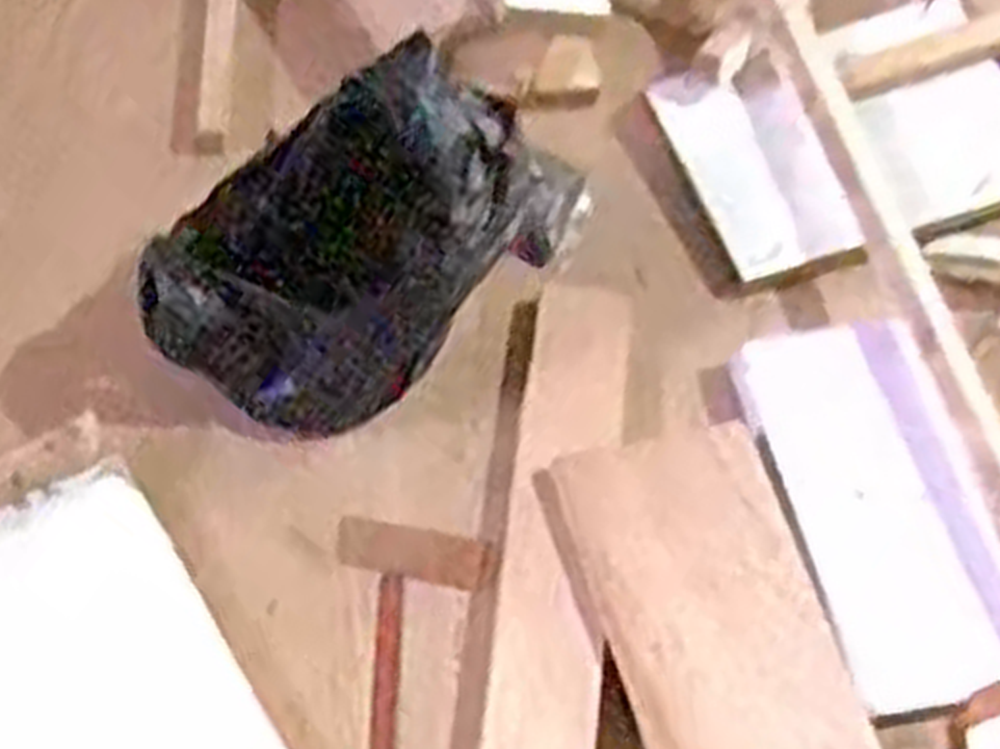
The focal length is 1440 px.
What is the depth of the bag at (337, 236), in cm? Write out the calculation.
Endpoints: (203, 381), (510, 102)
True size ~ 21.4 cm
Apparent size = sqrt((510 - 203)**2 + (381 - 102)**2) = 415 px
Distance = focal length * true size / apparent size = 1440 * 21.4 / 415 = 74.3 cm
